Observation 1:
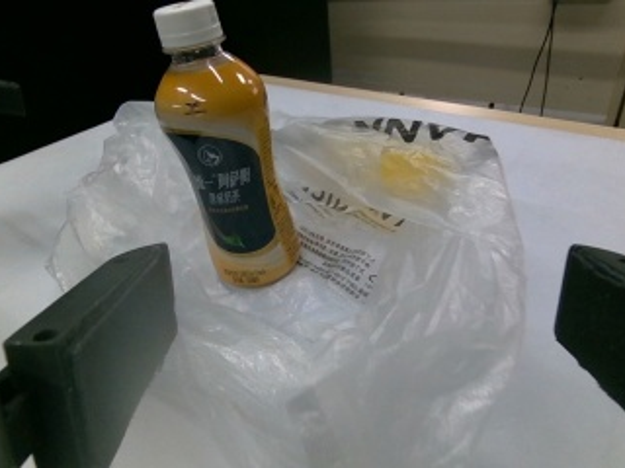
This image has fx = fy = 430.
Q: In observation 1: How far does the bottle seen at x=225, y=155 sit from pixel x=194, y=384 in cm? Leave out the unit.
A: 12.3
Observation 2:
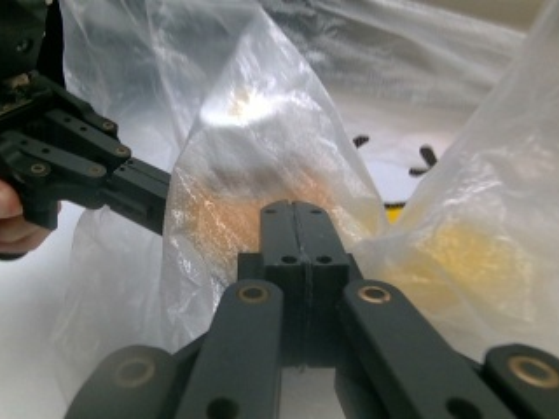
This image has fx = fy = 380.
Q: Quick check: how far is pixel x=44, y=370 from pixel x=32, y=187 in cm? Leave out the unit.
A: 14.6
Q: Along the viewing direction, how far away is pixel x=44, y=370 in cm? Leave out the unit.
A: 23.5
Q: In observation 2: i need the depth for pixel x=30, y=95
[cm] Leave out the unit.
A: 17.7
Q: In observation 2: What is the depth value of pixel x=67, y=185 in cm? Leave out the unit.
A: 16.2
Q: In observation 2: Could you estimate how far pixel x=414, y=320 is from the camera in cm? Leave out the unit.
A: 6.4
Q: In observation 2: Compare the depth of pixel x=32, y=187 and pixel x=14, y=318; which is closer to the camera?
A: pixel x=32, y=187
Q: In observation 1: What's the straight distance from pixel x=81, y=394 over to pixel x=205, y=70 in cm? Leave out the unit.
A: 18.2
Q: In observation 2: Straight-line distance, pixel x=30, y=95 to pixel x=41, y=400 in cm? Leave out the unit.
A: 17.8
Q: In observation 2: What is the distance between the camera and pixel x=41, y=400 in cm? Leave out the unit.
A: 21.9
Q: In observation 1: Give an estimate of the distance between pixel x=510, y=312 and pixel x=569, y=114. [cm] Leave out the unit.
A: 145.0
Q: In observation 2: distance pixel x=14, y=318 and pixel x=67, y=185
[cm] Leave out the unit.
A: 17.5
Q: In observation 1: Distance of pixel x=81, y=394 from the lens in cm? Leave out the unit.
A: 6.1
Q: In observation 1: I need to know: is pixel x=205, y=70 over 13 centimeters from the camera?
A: Yes
